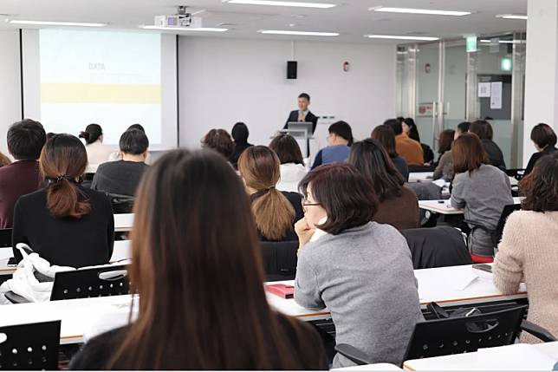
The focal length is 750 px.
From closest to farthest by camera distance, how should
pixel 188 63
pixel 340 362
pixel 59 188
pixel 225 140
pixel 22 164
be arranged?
pixel 340 362 → pixel 59 188 → pixel 22 164 → pixel 225 140 → pixel 188 63

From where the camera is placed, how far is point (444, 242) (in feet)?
13.8

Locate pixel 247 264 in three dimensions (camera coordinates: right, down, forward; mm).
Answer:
(-54, 135, 1280)

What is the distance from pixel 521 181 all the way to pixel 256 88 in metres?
11.9

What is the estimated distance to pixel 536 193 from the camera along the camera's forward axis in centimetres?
341

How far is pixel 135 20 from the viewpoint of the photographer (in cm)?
1180

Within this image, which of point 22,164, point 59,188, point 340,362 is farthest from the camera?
point 22,164

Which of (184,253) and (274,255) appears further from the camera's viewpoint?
(274,255)

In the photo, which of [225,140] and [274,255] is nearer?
[274,255]

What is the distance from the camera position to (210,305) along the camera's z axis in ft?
4.14

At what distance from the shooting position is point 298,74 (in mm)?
15641

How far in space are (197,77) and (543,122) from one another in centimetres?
769

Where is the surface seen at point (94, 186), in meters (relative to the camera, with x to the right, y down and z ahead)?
(-1.51, 0.00, 6.10)

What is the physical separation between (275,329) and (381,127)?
6.66 metres

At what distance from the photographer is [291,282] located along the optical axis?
12.2ft

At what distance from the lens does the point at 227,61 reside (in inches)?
591

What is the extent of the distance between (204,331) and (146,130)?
1314 centimetres

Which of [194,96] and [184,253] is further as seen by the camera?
[194,96]

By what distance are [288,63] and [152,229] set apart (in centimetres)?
1430

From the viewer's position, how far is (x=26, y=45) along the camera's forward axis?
1320cm

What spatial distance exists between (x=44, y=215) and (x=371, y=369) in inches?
88.2

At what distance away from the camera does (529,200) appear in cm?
344

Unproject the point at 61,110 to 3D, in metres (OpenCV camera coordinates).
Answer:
(-3.93, -1.36, 13.52)
